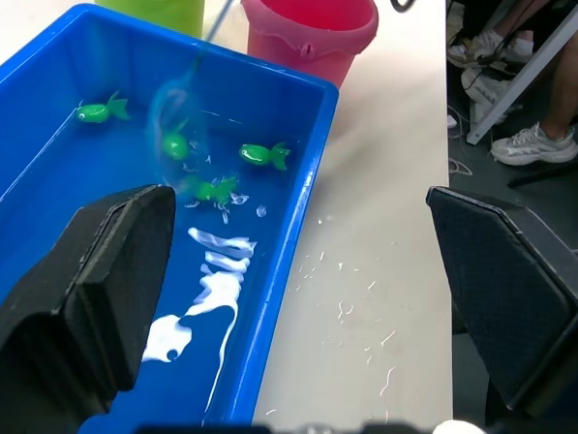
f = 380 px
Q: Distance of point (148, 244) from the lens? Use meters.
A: roughly 0.076 m
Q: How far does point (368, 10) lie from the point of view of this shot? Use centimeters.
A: roughly 30.3 cm
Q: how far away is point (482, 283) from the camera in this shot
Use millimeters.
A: roughly 76 mm
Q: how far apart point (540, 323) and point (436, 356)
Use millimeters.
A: roughly 221 mm
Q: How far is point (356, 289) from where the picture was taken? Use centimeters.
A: roughly 27.4 cm
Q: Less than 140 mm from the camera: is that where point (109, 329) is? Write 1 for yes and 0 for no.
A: 1
